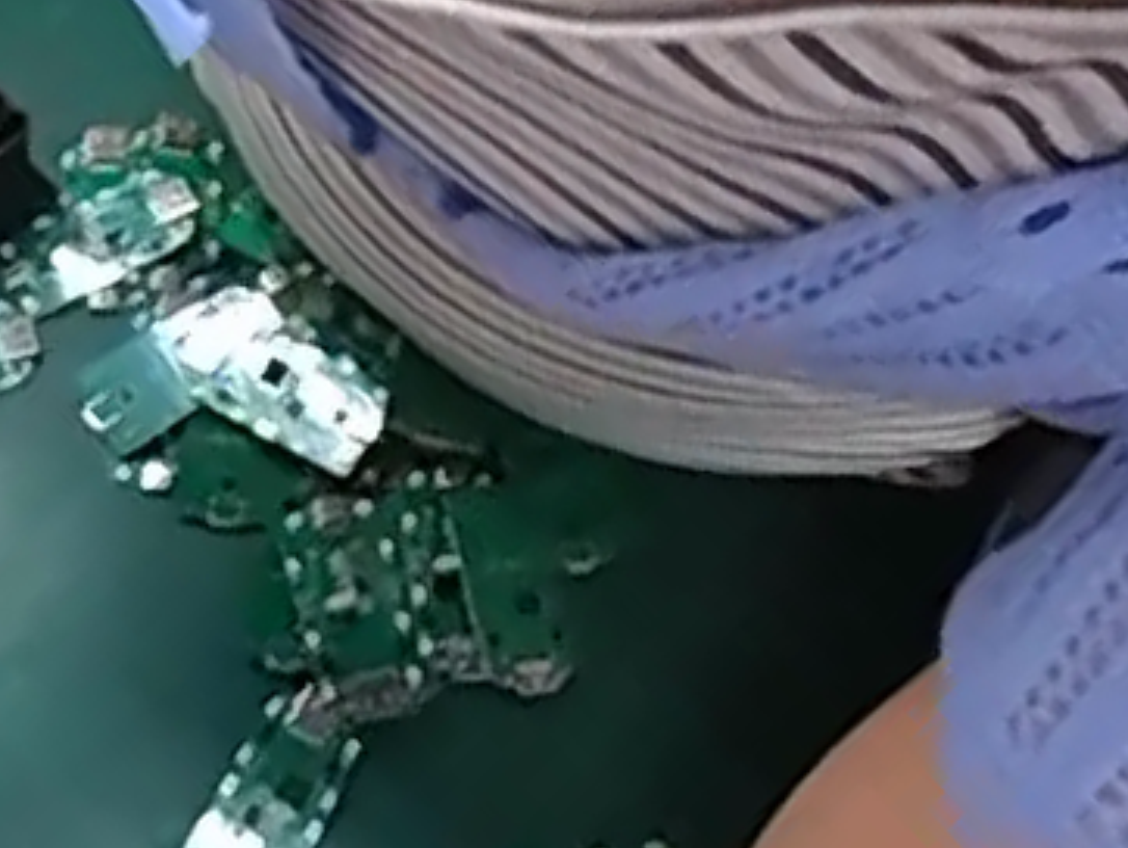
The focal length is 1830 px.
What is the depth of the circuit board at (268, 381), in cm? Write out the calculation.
Edge pixels: (179, 308), (366, 455)
Physical size ~ 7.3 cm
Size in the image = sqrt((366 - 179)**2 + (455 - 308)**2) = 238 px
Depth = focal length * physical size / size in the image = 1830 * 7.3 / 238 = 56.1 cm
